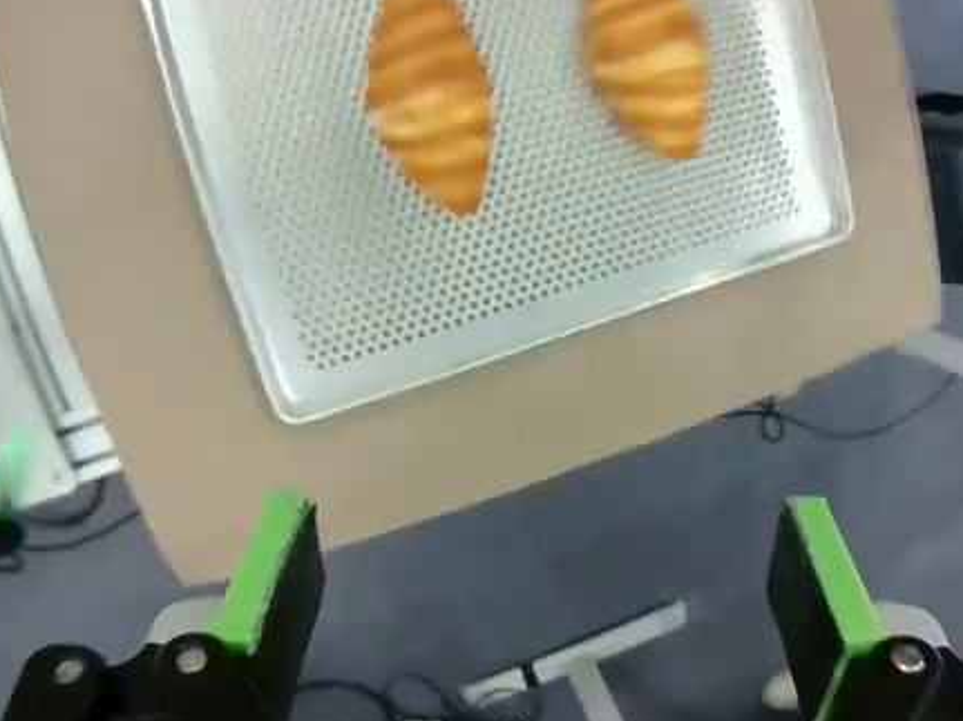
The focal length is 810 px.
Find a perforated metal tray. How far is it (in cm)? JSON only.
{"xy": [372, 293], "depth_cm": 48.3}
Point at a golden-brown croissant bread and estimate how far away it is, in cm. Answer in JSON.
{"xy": [430, 92], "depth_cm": 42.4}
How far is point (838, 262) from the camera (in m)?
0.564
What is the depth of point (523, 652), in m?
1.591
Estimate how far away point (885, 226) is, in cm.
57.0
